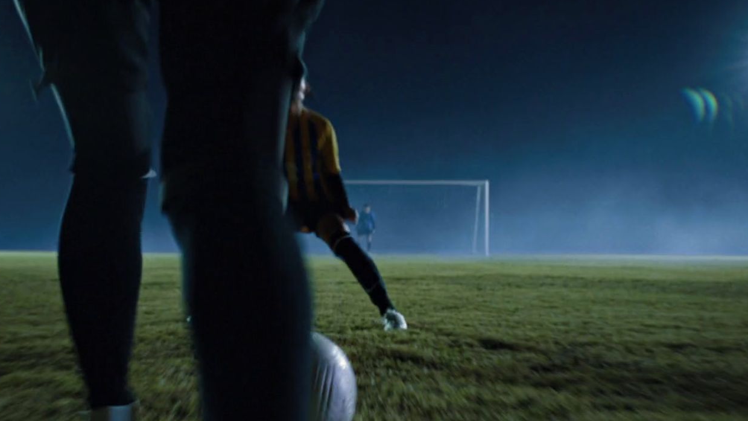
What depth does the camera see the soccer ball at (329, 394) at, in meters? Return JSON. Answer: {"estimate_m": 1.286}
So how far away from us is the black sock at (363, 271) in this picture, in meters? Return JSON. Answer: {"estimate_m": 3.034}
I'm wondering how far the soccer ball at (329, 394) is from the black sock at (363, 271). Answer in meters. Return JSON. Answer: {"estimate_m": 1.771}
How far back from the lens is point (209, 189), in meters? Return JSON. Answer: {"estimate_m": 0.832}
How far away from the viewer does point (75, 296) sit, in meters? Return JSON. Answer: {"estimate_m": 1.094}
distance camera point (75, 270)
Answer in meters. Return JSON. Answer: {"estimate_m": 1.093}
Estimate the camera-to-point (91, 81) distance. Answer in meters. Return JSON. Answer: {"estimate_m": 1.031}
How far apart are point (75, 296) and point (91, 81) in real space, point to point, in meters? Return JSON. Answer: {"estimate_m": 0.361}
